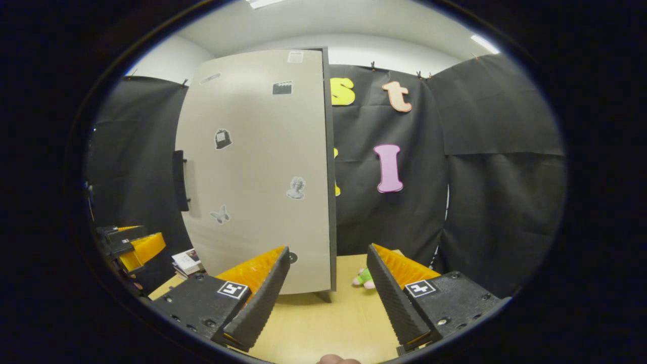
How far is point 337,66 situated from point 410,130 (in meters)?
0.69

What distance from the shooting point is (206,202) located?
11.37 inches

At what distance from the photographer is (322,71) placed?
0.963 feet

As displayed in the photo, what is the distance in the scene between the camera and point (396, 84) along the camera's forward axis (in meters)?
0.80

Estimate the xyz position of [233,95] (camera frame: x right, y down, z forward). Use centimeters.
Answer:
(-20.3, -22.9, 26.6)

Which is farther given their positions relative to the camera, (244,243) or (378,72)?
(378,72)

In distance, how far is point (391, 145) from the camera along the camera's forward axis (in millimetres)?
826

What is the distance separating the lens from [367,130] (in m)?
0.84

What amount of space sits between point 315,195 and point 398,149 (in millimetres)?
706

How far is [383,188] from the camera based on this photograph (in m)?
0.83

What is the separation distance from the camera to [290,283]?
350 millimetres

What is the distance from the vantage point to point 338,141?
839 millimetres

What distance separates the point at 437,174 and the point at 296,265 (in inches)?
36.12

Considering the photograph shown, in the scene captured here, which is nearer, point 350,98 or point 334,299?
point 334,299

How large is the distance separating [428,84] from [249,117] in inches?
48.63

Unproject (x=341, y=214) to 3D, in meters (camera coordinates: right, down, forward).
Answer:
(0.094, 0.167, 0.826)

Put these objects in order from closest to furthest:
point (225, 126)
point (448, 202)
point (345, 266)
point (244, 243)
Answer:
point (225, 126) < point (244, 243) < point (345, 266) < point (448, 202)

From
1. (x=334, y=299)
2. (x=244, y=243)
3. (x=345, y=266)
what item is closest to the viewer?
(x=244, y=243)

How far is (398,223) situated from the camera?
0.82 metres

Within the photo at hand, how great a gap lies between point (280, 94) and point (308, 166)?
7.44 inches

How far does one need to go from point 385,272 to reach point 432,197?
0.93 metres

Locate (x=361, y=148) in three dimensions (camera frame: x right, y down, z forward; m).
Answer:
(0.204, -0.226, 0.836)

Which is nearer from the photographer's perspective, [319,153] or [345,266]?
[319,153]
